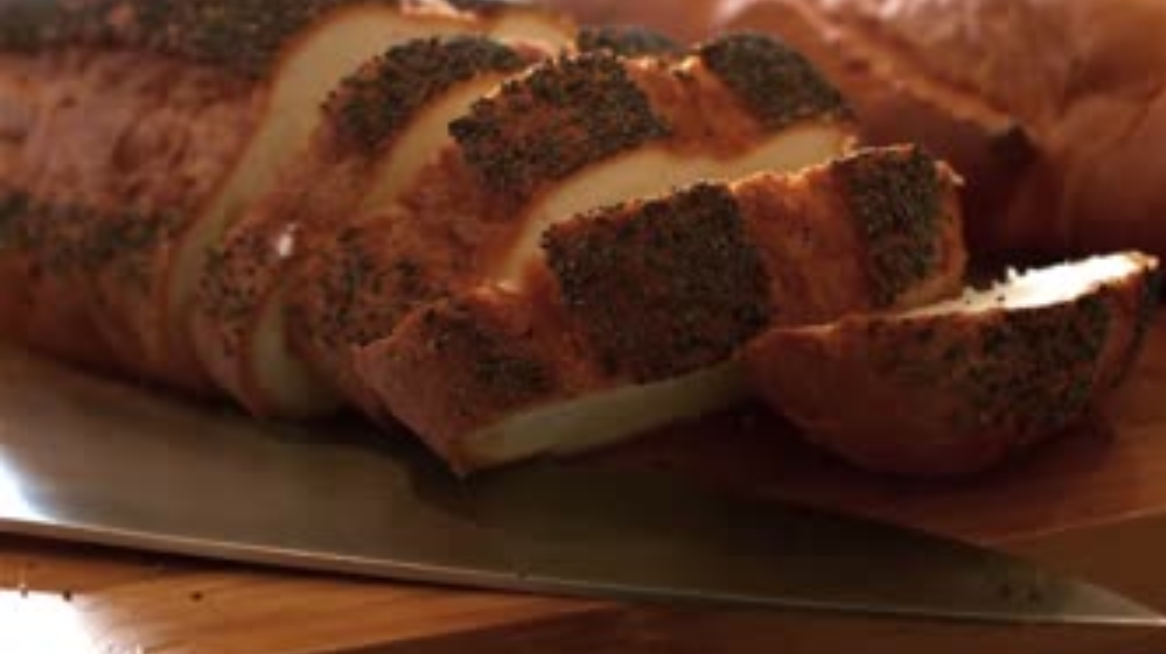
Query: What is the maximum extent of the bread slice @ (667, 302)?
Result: 3.9 inches
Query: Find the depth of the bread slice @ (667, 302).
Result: 18.5 inches
